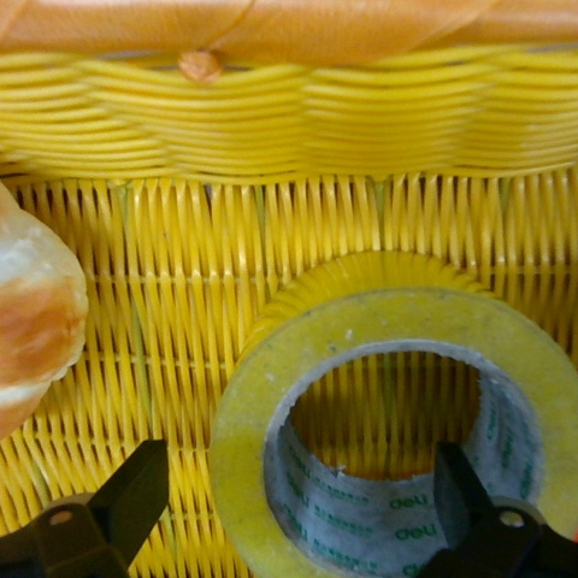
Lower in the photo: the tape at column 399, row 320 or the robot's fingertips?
the robot's fingertips
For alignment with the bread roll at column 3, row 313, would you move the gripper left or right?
left
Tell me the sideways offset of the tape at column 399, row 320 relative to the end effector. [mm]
right 28
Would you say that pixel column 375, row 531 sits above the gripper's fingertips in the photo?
no
